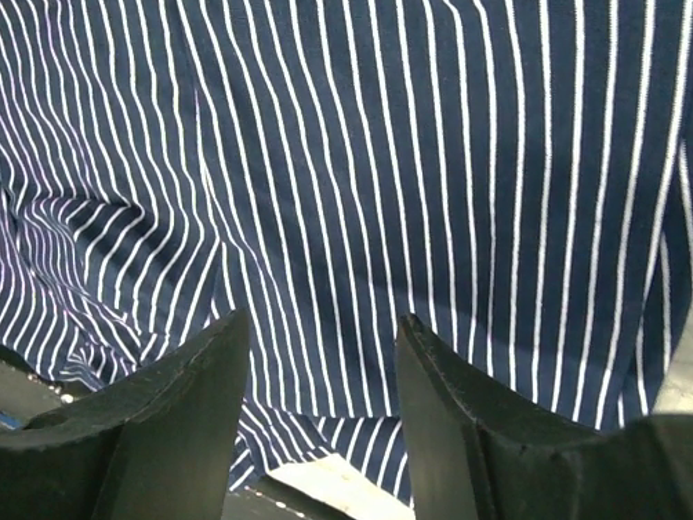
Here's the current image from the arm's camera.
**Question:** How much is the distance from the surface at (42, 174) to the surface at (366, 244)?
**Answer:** Close to 13.2 cm.

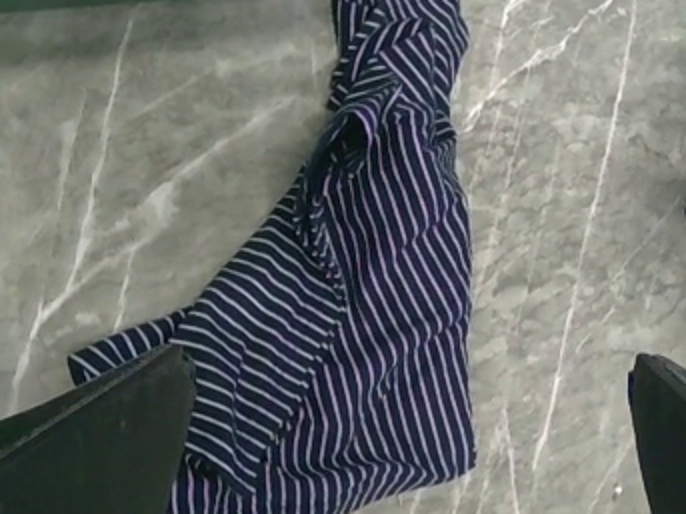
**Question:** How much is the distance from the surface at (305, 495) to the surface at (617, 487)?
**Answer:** Close to 24.3 cm.

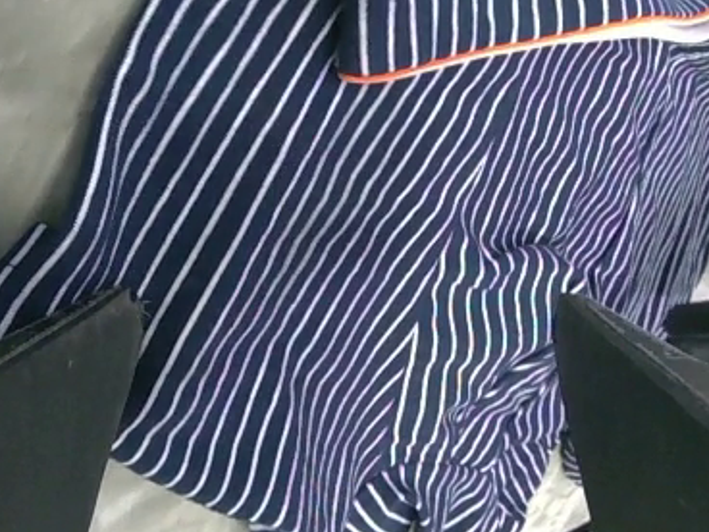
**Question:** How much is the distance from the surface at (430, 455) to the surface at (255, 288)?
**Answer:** Close to 10.8 cm.

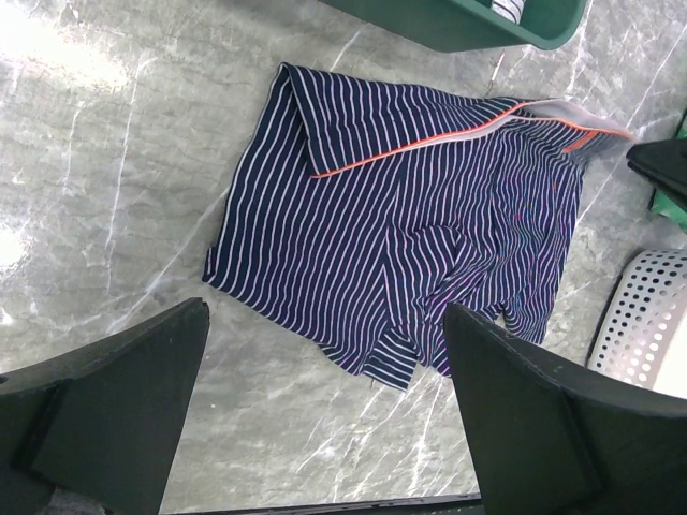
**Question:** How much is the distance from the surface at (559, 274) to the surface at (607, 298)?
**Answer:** Close to 13.0 cm.

